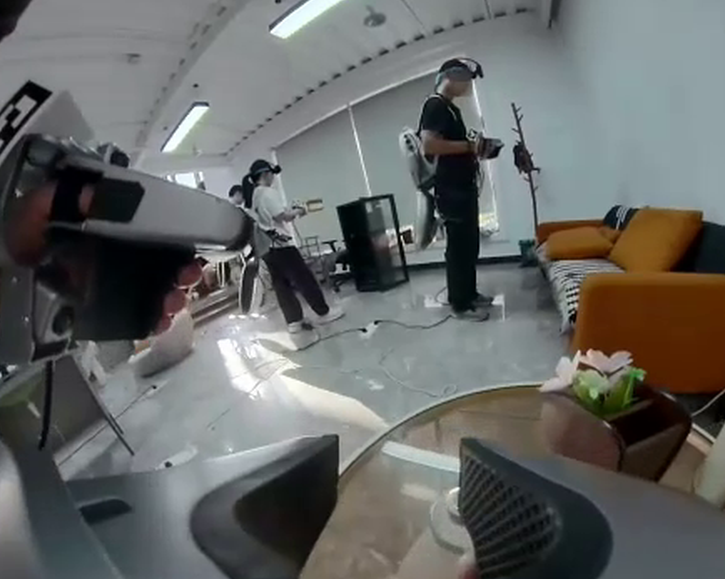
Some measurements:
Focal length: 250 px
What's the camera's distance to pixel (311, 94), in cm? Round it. Looks like 341 cm.
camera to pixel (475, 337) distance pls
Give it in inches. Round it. Looks like 55 in.
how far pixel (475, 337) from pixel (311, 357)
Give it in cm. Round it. They're about 110 cm apart.
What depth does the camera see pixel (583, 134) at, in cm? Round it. Close to 181 cm.
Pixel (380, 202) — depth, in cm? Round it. 274 cm or so.
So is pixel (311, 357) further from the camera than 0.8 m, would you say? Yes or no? yes
